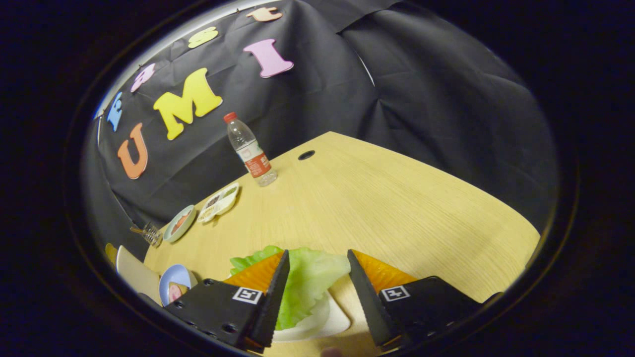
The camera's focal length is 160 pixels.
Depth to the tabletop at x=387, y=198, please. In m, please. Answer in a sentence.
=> The estimated depth of the tabletop at x=387, y=198 from the camera is 0.210 meters.
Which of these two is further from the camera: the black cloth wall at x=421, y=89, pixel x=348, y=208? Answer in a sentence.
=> Of the black cloth wall at x=421, y=89 and pixel x=348, y=208, the camera is farther from the black cloth wall at x=421, y=89.
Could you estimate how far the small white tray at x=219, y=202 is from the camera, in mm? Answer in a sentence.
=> In this image, the depth of the small white tray at x=219, y=202 is roughly 421 millimeters.
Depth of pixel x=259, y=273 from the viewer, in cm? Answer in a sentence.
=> The estimated depth of pixel x=259, y=273 from the camera is 9.1 centimeters.
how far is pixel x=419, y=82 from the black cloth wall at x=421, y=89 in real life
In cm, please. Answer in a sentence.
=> The 3D distance between the black cloth wall at x=421, y=89 and pixel x=419, y=82 comes to 3.8 centimeters.
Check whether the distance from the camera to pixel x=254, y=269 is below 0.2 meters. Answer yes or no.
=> yes
